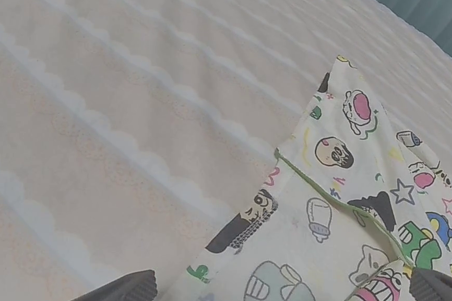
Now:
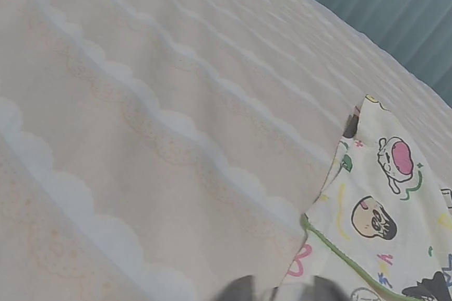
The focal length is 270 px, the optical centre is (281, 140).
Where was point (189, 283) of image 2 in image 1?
[197, 186]
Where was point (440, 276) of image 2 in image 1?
[384, 195]
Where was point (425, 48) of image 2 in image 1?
[426, 0]
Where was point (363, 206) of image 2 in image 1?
[324, 143]
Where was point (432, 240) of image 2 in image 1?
[383, 169]
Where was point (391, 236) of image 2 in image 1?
[348, 165]
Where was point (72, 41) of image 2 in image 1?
[103, 43]
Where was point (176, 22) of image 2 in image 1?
[178, 12]
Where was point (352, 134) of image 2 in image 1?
[325, 89]
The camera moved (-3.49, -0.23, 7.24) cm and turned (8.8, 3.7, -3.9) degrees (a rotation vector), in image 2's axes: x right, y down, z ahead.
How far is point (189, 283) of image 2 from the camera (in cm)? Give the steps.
Same point in image 1: (197, 186)
Lens distortion: too large to triangulate
Depth by eye ≈ 9.6 cm
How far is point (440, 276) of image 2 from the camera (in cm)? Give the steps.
Same point in image 1: (384, 195)
Lens distortion: too large to triangulate
Depth by eye ≈ 15.8 cm
